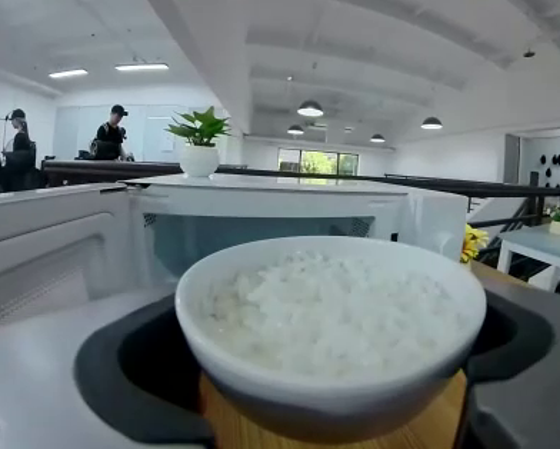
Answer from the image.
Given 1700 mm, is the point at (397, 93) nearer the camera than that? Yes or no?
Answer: No
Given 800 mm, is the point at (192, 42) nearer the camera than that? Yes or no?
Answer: No
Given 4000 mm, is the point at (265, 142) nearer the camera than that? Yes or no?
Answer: No
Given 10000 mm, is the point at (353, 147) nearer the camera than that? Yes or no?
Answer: Yes
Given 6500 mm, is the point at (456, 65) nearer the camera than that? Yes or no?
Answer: Yes
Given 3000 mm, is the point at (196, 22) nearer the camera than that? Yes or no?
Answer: Yes
